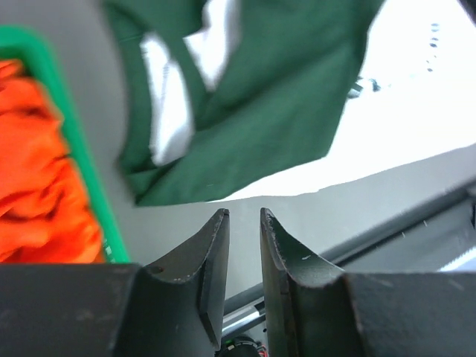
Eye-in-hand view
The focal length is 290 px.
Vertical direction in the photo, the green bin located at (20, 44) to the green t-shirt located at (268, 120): down.
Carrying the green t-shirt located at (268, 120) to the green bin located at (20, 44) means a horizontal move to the left in the frame.
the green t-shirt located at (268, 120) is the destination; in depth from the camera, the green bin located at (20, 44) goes farther
